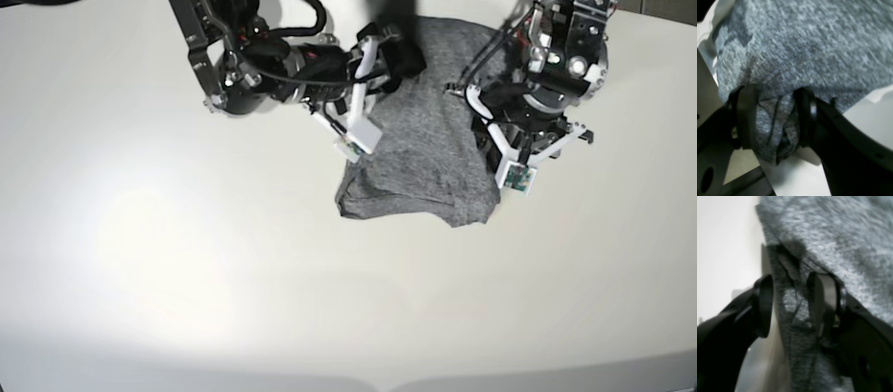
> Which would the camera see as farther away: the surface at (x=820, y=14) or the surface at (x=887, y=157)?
surface at (x=820, y=14)
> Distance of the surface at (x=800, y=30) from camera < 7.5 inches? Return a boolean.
True
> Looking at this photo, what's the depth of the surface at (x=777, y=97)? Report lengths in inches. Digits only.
3.8
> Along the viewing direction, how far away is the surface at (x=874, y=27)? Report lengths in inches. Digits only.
4.0
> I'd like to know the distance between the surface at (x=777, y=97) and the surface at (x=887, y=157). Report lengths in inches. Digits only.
2.5
